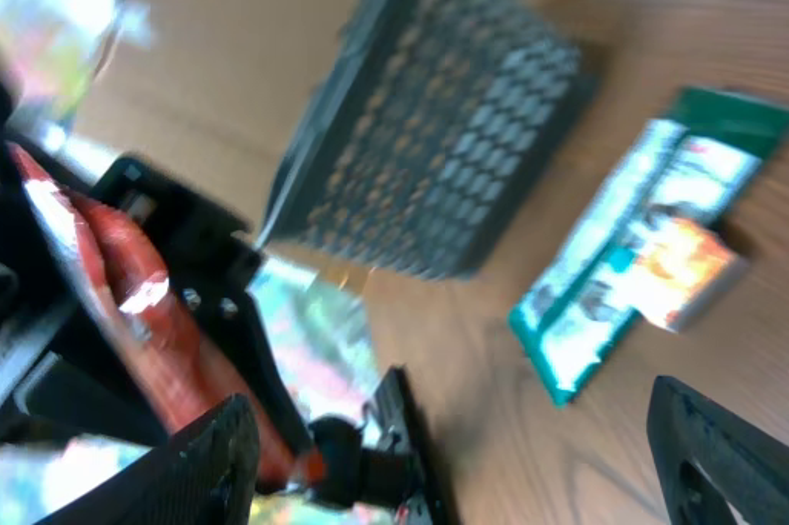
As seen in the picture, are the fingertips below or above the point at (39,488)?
Above.

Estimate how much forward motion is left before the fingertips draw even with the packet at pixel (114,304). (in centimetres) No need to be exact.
About 5 cm.

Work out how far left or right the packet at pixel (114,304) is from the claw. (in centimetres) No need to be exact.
Left by 10 cm.

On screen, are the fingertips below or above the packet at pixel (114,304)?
Below.

